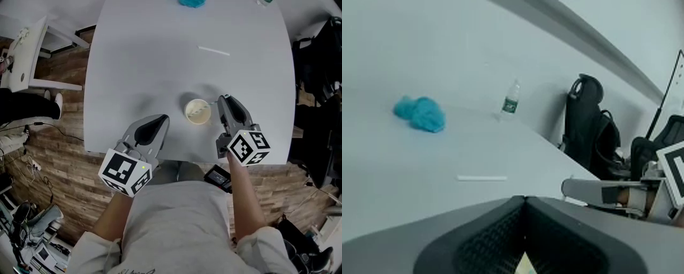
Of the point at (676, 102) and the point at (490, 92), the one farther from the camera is the point at (676, 102).
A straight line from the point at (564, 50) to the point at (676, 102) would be 1.44 meters long.
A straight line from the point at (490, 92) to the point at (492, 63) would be 0.17 meters long.
